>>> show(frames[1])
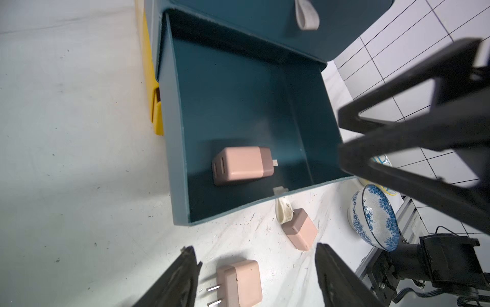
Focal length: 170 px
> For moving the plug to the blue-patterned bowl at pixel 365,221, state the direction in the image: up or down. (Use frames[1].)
down
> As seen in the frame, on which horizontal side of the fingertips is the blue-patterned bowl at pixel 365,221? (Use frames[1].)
right
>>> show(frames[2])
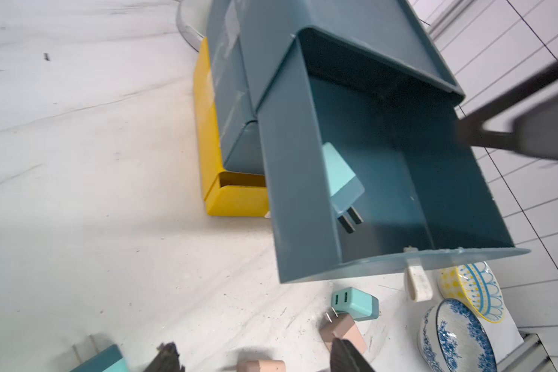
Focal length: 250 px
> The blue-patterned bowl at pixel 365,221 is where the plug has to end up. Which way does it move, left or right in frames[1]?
right
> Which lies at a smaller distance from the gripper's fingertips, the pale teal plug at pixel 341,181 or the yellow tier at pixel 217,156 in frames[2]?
pale teal plug
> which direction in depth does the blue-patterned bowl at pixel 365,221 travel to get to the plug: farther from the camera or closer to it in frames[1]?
closer
